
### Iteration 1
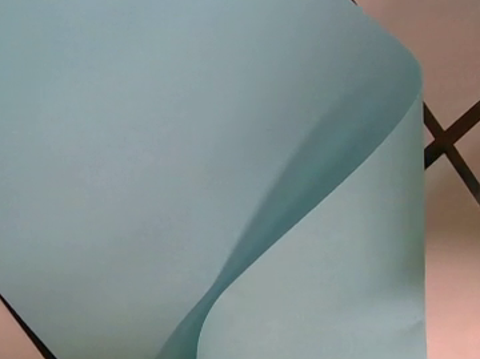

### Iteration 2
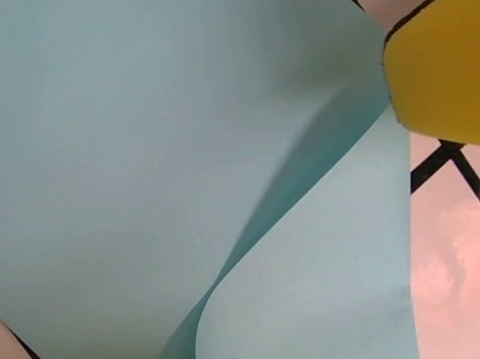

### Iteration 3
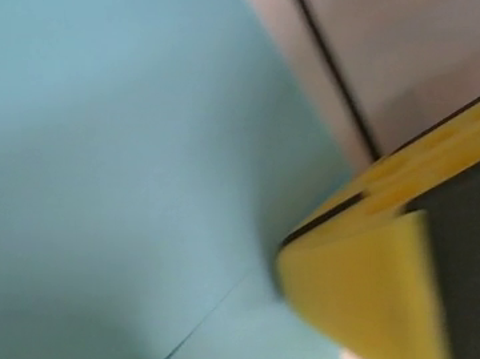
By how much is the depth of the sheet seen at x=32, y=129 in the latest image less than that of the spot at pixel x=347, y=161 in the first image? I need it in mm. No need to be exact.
24
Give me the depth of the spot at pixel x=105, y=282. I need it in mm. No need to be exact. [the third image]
102
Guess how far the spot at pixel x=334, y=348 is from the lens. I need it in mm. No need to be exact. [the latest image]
126
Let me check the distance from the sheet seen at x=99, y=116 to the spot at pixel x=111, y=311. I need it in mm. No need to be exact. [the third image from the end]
38
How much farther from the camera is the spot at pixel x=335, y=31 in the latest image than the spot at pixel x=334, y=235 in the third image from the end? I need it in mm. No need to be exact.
22
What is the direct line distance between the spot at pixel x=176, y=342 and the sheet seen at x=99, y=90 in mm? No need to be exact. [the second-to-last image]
51
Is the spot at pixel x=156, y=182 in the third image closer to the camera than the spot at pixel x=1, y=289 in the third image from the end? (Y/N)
N
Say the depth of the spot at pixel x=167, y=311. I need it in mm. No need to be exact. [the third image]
107
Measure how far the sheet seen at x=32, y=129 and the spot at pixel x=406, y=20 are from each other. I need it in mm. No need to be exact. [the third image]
104
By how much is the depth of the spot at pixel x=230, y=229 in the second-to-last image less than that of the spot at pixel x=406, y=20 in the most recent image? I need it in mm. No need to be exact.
44
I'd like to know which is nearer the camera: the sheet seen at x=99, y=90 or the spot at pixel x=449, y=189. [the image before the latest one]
sheet seen at x=99, y=90
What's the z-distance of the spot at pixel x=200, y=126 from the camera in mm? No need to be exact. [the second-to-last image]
109
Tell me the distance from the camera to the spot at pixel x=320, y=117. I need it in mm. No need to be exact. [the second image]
121
